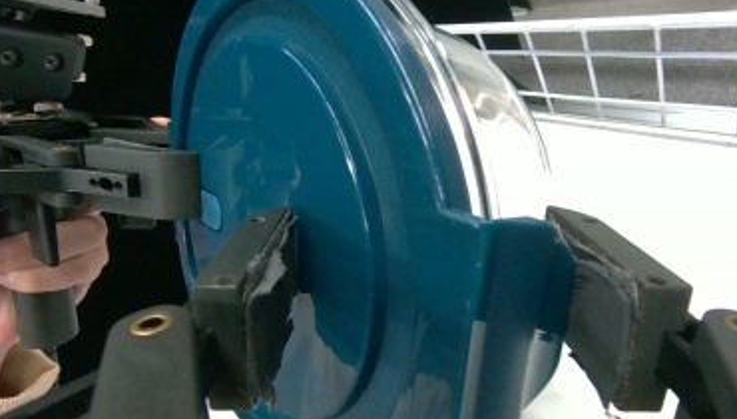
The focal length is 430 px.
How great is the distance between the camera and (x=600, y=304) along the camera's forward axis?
0.070 metres

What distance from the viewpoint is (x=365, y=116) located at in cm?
7.6

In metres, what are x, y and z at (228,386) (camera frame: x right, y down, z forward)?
(-0.023, 0.028, 0.070)

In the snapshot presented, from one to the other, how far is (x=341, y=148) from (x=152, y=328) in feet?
0.140

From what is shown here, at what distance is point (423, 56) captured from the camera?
0.072 m

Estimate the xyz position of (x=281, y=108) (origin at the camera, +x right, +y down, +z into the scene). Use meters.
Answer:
(-0.019, -0.022, 0.096)

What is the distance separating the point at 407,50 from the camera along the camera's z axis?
7.1 cm

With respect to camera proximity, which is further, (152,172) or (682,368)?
(152,172)

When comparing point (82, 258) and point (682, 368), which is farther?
point (82, 258)

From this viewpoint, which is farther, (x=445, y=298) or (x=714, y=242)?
(x=714, y=242)

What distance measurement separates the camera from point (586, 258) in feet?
0.248

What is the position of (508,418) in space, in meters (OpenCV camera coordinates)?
(0.022, 0.033, 0.068)

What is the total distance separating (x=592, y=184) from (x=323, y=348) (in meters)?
0.369

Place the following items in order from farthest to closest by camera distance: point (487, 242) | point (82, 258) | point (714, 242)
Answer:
1. point (714, 242)
2. point (82, 258)
3. point (487, 242)

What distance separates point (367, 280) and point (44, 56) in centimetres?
21.5

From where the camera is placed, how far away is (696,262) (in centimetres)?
30.9

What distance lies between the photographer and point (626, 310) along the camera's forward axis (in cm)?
6.3

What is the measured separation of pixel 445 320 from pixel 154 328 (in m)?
0.044

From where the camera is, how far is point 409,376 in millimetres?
76

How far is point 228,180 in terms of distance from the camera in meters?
0.138

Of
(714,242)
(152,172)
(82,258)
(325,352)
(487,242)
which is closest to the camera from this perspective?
(487,242)

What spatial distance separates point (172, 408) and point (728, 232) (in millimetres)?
389

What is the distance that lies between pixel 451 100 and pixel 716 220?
0.354m
